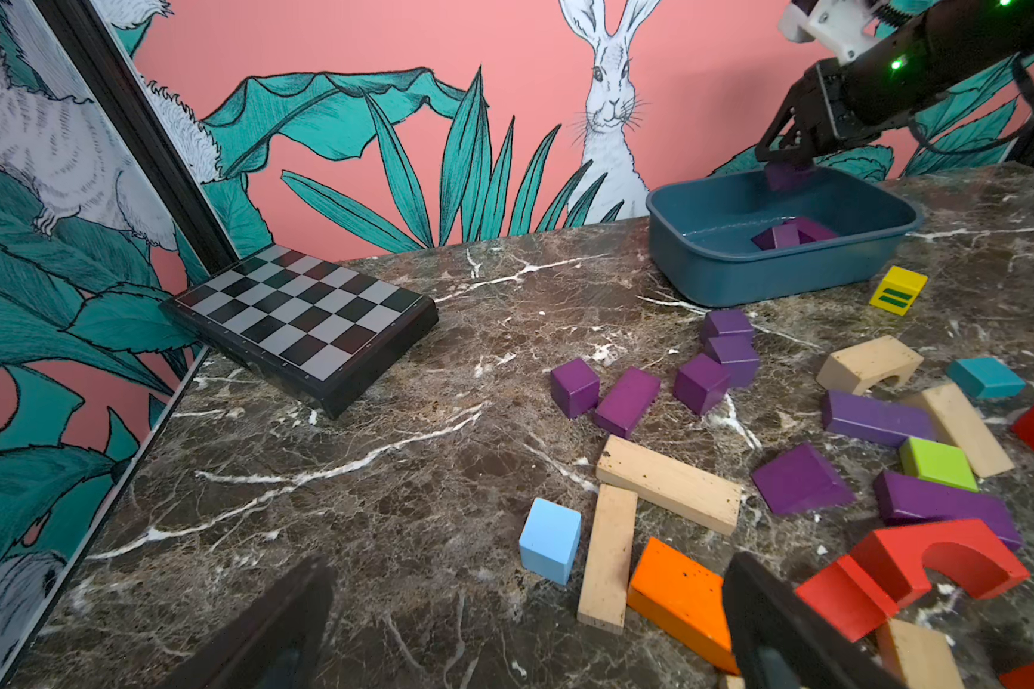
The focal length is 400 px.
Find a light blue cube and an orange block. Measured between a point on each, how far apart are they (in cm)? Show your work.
Light blue cube: pixel (548, 543), depth ≈ 22.5 cm
Orange block: pixel (675, 590), depth ≈ 20.5 cm
Offset across the image ≈ 6.5 cm
Depth offset = 22.5 - 20.5 = 2.0 cm
Total distance = √(offset across the image² + depth offset²) = √(6.5² + 2.0²) = 6.8 cm
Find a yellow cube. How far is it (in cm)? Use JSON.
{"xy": [902, 284], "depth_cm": 37.1}
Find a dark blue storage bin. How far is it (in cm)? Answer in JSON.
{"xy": [707, 215], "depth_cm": 49.9}
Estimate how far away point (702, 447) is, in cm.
29.7
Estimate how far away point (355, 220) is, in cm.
54.8
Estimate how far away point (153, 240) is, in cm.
44.9
